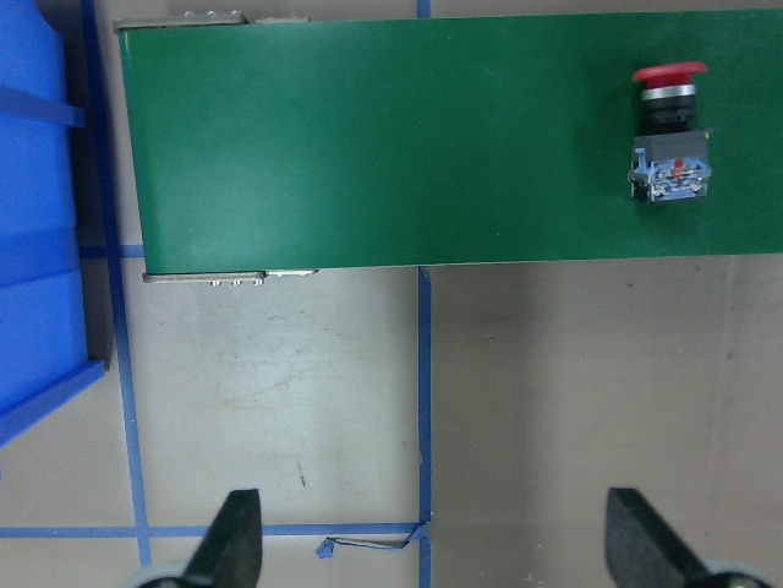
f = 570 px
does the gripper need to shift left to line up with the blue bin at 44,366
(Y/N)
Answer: Y.
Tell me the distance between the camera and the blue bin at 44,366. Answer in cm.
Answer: 38.7 cm.
